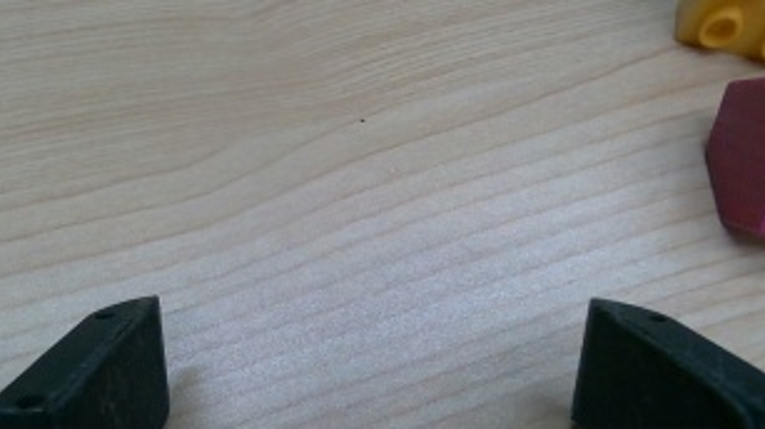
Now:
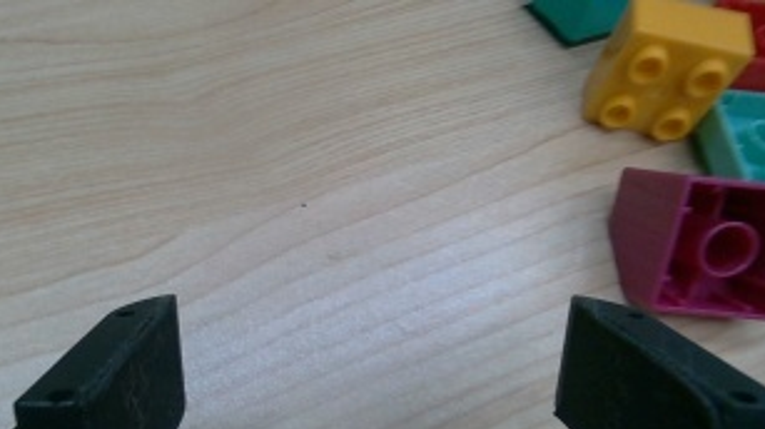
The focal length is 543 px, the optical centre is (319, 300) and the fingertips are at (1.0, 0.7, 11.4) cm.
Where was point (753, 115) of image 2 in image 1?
out of view
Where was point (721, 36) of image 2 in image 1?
out of view
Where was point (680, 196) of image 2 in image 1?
out of view
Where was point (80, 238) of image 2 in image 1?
[126, 146]
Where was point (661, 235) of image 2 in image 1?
out of view
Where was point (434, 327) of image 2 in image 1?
[503, 249]
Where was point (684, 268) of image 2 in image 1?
out of view
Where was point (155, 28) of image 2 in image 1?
out of view
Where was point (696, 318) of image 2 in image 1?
out of view
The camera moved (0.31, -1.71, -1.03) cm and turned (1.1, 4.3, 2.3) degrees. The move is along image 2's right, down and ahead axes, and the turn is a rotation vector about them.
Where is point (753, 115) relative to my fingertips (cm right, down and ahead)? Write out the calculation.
Same point in image 1: out of view, so can't triangulate
Depth: about 16.5 cm
Right of the camera: about 13.4 cm
Down from the camera: about -5.7 cm
Offset = (right, down, depth) - fingertips = (13.4, -5.7, 16.5) - (1.0, 0.7, 11.4) = (12.4, -6.4, 5.1) cm
Between the fingers? no
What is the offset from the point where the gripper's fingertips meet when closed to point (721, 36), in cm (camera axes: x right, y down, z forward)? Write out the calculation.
Same point in image 1: out of view, so can't triangulate
Depth: about 14.6 cm
Right of the camera = (x - centre x) * depth / focal length = (721 - 319) * 14.6 / 543 = 10.8 cm
Down from the camera = (y - centre y) * depth / focal length = (36 - 300) * 14.6 / 543 = -7.1 cm
Offset = (right, down, depth) - fingertips = (10.8, -7.1, 14.6) - (1.0, 0.7, 11.4) = (9.8, -7.8, 3.2) cm
Between the fingers? no
